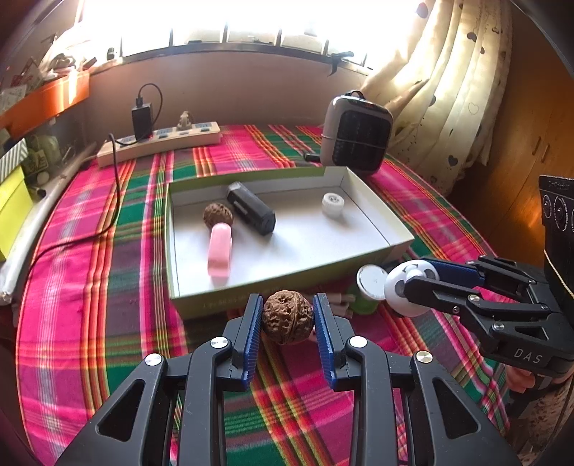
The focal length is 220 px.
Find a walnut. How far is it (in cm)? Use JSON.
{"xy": [287, 321], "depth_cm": 10.2}
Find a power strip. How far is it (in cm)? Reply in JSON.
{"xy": [202, 133], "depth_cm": 35.2}
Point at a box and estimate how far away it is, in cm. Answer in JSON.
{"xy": [309, 248], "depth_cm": 22.6}
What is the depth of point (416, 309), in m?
0.127
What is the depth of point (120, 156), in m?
0.298
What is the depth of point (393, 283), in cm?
13.9
